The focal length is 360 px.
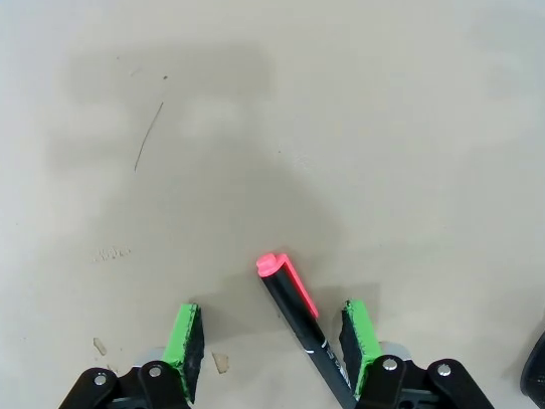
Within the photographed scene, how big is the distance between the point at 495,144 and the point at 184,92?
0.459ft

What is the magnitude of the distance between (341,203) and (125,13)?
0.116 m

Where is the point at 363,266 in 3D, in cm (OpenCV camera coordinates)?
(4.0, 2.7, 15.4)

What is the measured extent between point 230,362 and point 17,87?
156 millimetres

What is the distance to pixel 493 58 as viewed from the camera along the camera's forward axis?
139 millimetres

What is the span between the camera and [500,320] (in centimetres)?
17.2

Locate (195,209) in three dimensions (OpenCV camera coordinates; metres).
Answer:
(-0.030, 0.002, 0.141)

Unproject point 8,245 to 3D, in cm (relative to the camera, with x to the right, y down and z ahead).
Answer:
(-12.1, 1.8, 13.5)

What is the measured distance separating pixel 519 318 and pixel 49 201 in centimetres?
25.4

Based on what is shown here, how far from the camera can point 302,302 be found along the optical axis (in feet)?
0.484

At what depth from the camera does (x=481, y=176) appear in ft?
0.496

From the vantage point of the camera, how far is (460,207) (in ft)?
0.503

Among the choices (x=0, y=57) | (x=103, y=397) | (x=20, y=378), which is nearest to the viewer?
(x=103, y=397)

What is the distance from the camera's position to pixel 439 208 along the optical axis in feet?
0.499

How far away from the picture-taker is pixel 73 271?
0.141m

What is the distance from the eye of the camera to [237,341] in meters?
0.157

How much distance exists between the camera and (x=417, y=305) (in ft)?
0.533

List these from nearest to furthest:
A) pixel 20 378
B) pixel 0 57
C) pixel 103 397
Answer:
pixel 103 397
pixel 0 57
pixel 20 378

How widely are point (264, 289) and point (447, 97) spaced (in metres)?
0.115

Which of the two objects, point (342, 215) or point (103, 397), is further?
point (342, 215)

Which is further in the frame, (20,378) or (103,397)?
(20,378)

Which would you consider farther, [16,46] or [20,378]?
[20,378]

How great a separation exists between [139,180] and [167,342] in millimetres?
75
